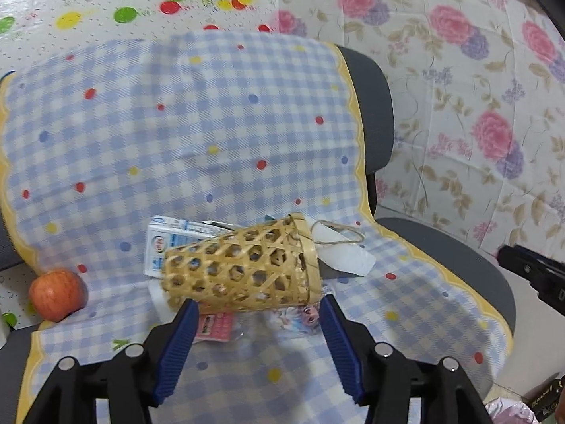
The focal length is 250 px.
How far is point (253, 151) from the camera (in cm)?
32.8
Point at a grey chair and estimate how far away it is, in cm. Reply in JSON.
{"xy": [375, 94], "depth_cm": 37.8}
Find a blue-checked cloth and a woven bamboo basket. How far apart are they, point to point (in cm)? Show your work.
Blue-checked cloth: pixel (179, 126), depth ≈ 27.6 cm
Woven bamboo basket: pixel (243, 267), depth ≈ 19.1 cm
Gap in the image plane ≈ 19.0 cm
Depth gap = 27.6 - 19.1 = 8.5 cm
Distance = √(gap in the image plane² + depth gap²) = √(19.0² + 8.5²) = 20.8 cm
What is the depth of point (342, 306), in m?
0.25
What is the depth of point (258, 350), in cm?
20.6
